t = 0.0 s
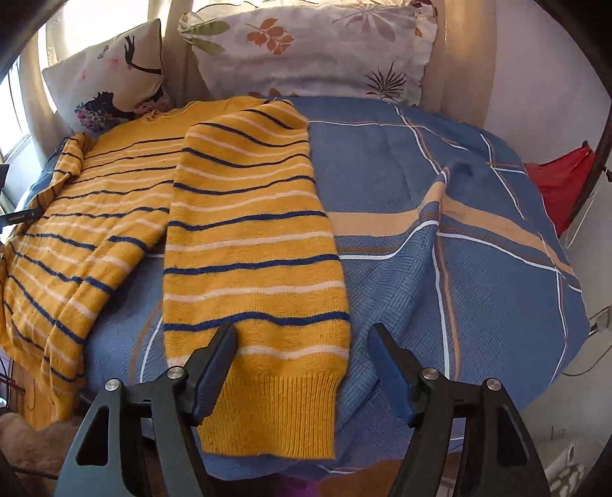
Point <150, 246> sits 0.15 metres from the camera.
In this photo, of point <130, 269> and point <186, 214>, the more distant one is point <186, 214>.
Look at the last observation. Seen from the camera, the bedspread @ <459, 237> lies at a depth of 0.17 metres.
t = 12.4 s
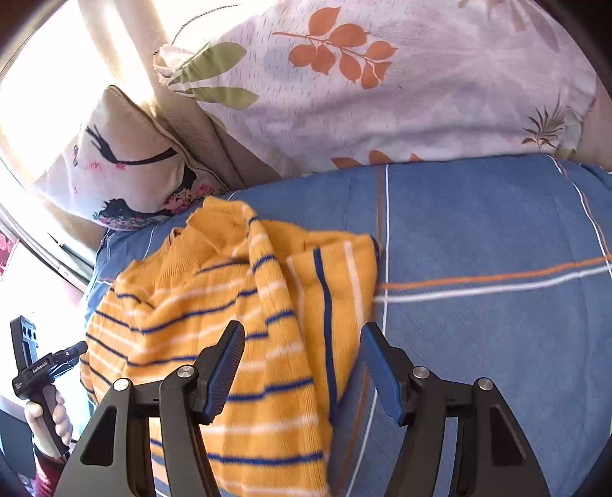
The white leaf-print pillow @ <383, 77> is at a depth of 0.14 metres.
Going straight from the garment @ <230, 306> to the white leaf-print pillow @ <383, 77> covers 0.23 metres.
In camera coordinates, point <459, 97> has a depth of 0.13 metres.
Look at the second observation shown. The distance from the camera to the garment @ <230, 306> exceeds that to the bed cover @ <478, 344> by 0.08 metres.
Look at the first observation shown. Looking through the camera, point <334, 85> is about 0.36 metres away.
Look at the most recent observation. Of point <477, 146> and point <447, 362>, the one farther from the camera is point <477, 146>.
